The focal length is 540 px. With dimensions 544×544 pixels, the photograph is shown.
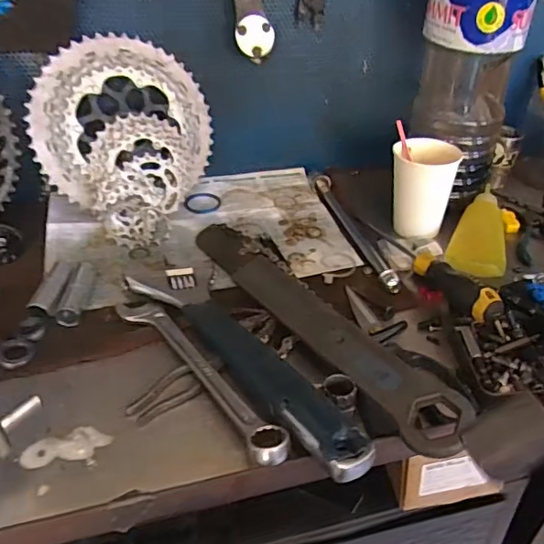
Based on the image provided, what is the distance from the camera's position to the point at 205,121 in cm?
60.5

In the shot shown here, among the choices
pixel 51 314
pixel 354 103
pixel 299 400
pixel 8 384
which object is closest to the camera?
pixel 299 400

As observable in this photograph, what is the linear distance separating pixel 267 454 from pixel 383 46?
48.6 centimetres

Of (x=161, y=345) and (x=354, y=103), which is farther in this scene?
(x=354, y=103)

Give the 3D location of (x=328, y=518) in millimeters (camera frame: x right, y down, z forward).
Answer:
(47, 202, 433)

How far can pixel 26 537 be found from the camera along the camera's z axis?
31.8cm

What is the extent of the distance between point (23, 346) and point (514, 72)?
2.083 feet

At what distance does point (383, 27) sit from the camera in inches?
23.67

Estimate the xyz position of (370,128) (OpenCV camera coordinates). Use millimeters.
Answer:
(126, -181, 674)

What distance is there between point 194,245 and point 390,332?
23.1 centimetres

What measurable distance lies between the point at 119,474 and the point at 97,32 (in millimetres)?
412

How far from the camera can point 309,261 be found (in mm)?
540

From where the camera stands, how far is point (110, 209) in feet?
1.827

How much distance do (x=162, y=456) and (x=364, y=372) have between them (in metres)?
0.146

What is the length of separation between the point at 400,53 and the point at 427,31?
0.292ft

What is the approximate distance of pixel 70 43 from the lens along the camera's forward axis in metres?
0.526

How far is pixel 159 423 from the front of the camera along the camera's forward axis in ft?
1.237

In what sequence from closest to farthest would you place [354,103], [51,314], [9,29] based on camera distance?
[51,314] → [9,29] → [354,103]

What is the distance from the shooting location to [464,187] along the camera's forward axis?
614mm

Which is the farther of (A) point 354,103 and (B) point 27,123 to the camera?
(A) point 354,103

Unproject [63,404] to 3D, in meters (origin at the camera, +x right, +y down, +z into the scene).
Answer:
(-0.146, 0.094, 0.395)

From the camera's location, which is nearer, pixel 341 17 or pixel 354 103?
pixel 341 17

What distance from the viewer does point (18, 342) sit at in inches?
17.29
